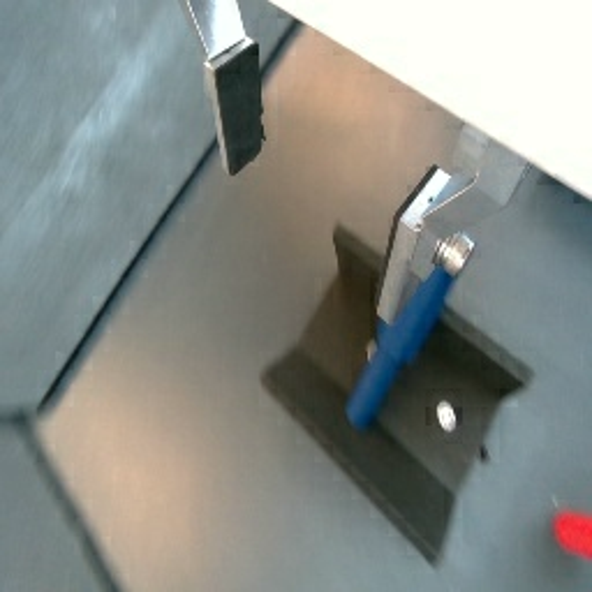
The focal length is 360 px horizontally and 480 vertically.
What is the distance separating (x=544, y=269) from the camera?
0.766 feet

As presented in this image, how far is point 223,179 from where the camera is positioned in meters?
0.312

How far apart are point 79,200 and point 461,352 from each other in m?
0.288

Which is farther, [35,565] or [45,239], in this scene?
[45,239]

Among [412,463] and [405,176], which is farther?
[405,176]

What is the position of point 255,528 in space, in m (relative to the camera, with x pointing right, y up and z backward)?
(-0.022, -0.114, -0.233)

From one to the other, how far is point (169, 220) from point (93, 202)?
6.0 cm

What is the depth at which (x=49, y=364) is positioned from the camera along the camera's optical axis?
0.289 metres

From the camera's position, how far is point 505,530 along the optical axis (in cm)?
20.3

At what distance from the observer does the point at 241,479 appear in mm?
243

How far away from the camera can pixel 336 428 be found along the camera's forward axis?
8.20 inches

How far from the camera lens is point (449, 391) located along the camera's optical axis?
0.221 metres

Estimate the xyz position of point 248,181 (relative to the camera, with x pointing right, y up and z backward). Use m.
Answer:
(-0.035, 0.072, -0.305)

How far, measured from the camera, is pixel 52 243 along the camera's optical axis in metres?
0.281

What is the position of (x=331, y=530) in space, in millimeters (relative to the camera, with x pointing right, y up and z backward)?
(26, -109, -223)

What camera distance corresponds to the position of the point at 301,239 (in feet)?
0.917

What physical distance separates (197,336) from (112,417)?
8.2cm

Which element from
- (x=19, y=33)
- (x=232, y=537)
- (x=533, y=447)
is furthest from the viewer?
(x=19, y=33)

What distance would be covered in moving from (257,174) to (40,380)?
0.711 ft

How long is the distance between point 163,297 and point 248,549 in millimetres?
158

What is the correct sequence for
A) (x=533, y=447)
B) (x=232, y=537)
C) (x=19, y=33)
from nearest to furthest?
1. (x=533, y=447)
2. (x=232, y=537)
3. (x=19, y=33)

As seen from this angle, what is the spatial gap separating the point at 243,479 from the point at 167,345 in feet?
0.326

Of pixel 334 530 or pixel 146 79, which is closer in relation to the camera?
pixel 334 530
